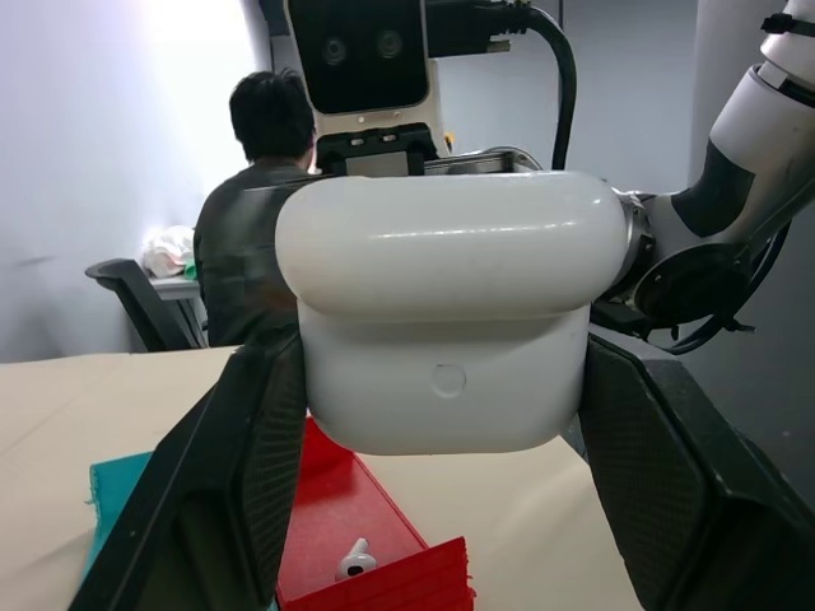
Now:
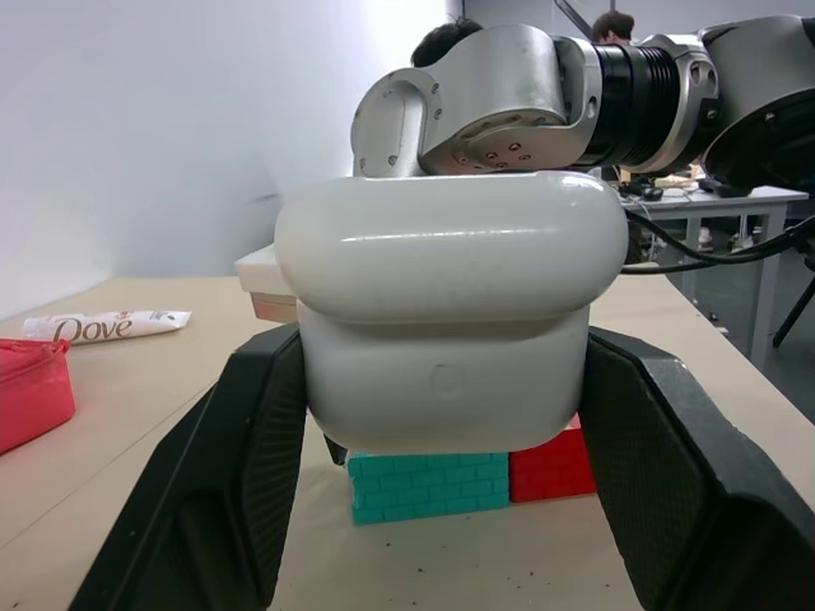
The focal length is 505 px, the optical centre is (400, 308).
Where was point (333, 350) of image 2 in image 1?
moved
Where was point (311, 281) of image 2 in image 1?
moved
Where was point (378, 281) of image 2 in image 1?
moved
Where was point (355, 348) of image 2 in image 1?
moved
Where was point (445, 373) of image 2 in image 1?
moved
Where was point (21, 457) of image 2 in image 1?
out of view
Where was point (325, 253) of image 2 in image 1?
moved
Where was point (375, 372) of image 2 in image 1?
moved
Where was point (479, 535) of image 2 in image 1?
out of view
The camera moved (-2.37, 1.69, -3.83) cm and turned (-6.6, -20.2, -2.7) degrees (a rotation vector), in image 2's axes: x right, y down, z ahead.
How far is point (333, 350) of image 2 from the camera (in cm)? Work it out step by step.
Same point in image 1: it moved, so can't triangulate
Depth ≈ 8.3 cm
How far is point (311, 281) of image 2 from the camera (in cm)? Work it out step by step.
Same point in image 1: it moved, so can't triangulate
Depth ≈ 7.6 cm
